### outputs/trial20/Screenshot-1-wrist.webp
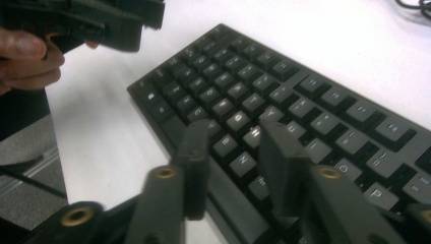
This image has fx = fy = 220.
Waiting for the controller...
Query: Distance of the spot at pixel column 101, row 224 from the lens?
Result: 0.058 m.
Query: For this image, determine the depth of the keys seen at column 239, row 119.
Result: 0.161 m.
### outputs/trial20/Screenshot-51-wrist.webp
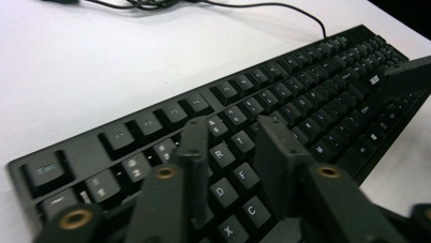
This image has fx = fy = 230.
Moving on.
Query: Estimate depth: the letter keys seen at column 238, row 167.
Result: 0.146 m.
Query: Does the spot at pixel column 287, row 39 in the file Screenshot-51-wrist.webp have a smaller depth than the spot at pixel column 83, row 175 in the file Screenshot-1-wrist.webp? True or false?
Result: False.
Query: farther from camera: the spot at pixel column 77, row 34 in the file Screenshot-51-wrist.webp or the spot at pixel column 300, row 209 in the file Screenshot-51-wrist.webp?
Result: The spot at pixel column 77, row 34 in the file Screenshot-51-wrist.webp.
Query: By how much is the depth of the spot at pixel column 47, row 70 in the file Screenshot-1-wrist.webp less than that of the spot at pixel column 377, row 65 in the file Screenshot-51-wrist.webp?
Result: 0.083 m.
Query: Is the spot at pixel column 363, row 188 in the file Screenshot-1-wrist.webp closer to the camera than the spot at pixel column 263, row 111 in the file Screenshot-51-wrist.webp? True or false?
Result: True.
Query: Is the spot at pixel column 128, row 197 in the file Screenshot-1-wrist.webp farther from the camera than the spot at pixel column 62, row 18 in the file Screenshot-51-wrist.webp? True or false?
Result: False.
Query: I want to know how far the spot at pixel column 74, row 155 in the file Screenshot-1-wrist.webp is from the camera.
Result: 0.209 m.
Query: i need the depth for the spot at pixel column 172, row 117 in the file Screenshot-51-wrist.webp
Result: 0.151 m.
